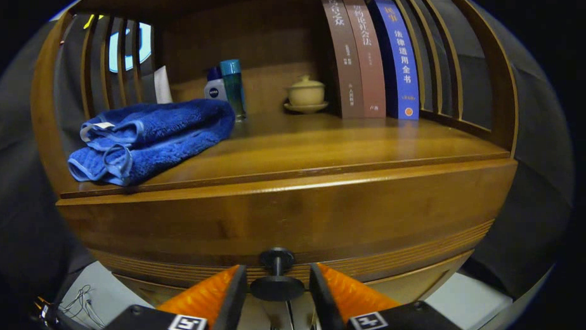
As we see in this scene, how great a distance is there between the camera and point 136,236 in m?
0.127

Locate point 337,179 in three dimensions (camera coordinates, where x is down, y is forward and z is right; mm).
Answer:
(9, 122, 26)

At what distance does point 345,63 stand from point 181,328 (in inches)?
13.81

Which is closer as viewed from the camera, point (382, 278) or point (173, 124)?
point (382, 278)

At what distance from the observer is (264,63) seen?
401 mm

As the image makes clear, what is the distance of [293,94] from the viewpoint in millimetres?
353

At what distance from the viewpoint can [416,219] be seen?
0.130 m

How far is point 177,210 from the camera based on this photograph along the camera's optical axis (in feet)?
0.392

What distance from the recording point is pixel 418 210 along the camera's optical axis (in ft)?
0.417

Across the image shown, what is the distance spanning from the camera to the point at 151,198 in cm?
11.8

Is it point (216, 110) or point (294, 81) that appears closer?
point (216, 110)

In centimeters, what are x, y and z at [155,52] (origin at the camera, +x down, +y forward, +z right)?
(-32.4, 34.2, -31.6)

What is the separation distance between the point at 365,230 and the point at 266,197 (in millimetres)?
73

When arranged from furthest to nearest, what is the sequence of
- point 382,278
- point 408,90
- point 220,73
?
point 220,73 > point 408,90 > point 382,278

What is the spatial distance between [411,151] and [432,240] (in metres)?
0.091

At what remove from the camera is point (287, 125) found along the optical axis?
0.924 ft

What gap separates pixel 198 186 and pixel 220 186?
0.017 meters

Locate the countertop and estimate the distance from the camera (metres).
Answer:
[323, 145], 0.178 metres
